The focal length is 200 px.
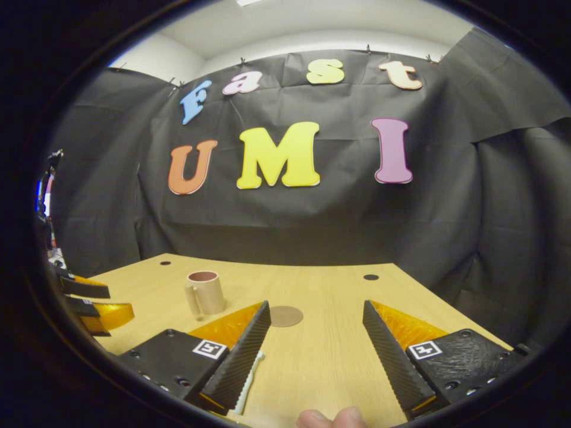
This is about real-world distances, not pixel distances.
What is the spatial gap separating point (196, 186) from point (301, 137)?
1.834ft

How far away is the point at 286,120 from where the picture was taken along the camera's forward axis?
0.759 metres

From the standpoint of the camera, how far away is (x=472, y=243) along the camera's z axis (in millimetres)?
487

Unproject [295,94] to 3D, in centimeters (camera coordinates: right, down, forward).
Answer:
(1.6, -66.7, 76.2)

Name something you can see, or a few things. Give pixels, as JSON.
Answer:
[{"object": "toothbrush", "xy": [249, 380]}]

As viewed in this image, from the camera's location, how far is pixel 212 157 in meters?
0.846

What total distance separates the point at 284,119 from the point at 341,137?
28.3cm

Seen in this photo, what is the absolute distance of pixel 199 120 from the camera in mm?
909

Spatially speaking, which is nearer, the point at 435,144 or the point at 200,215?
the point at 435,144

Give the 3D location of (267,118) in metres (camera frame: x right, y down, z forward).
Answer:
(-0.101, -0.500, 0.783)

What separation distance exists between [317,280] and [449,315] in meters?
0.403

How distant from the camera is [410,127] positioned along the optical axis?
0.572 metres

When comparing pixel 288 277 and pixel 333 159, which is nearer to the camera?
pixel 288 277

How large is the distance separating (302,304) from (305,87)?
102.3 centimetres

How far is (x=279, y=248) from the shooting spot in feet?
2.416

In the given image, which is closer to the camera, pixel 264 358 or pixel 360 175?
pixel 264 358

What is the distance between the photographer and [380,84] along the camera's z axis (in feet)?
2.082

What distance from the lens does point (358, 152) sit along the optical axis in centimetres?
64.0
